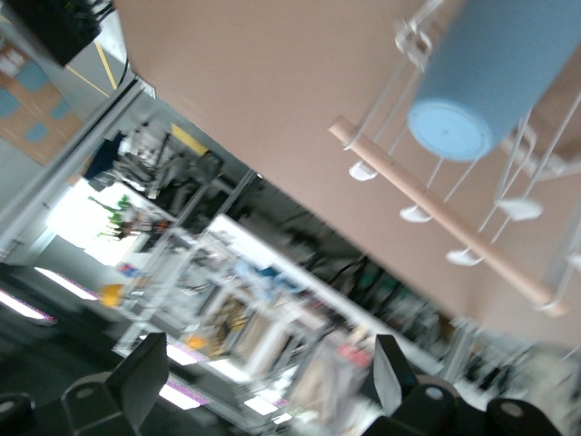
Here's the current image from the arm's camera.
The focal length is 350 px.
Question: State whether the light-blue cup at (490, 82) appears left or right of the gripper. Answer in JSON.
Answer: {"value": "right"}

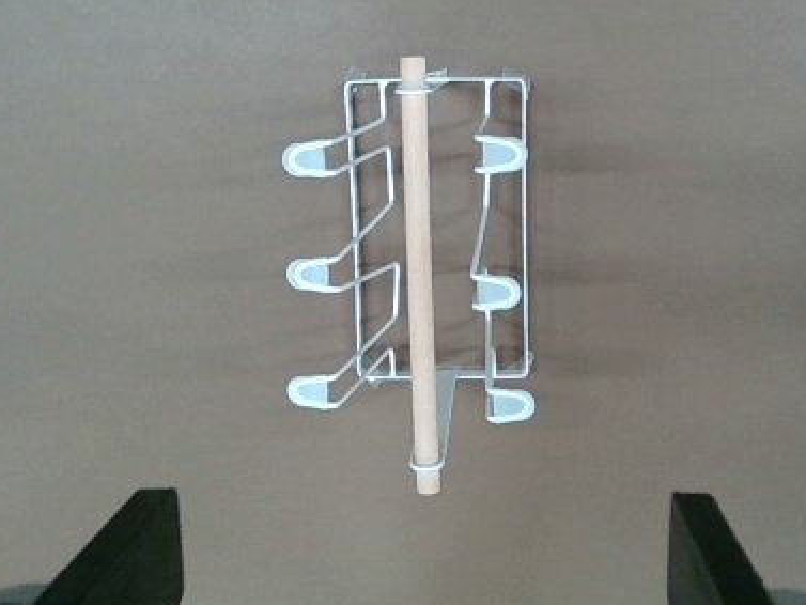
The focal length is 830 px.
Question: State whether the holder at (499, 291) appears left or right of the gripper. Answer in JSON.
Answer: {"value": "right"}

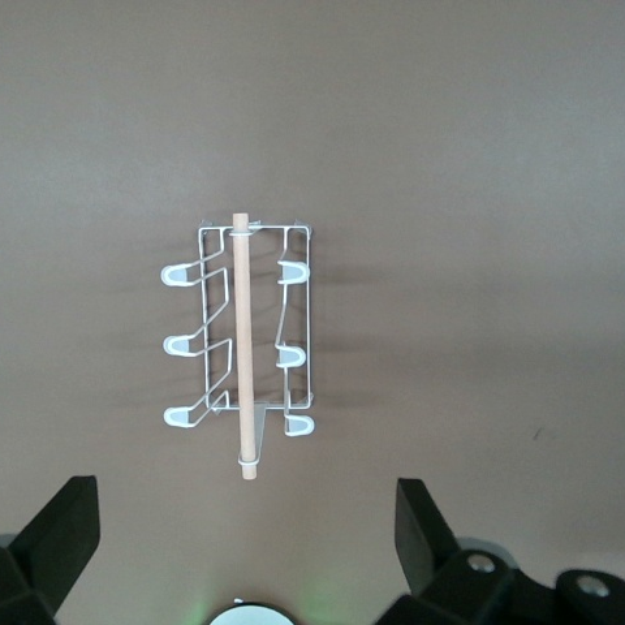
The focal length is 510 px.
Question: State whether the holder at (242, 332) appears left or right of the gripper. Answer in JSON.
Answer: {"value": "left"}

